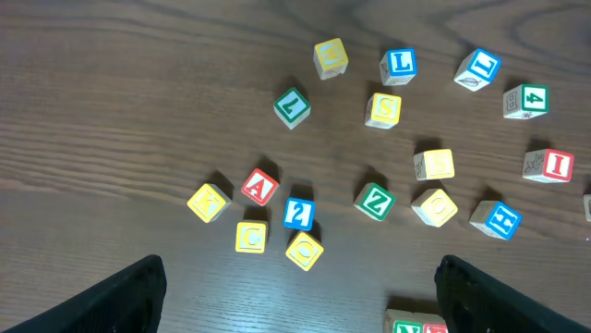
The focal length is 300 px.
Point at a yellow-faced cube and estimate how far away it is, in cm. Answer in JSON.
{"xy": [305, 251], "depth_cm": 30.8}
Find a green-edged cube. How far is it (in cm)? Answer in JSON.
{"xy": [292, 106], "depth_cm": 32.2}
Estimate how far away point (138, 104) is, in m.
0.35
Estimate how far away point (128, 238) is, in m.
0.34
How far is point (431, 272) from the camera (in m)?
0.34
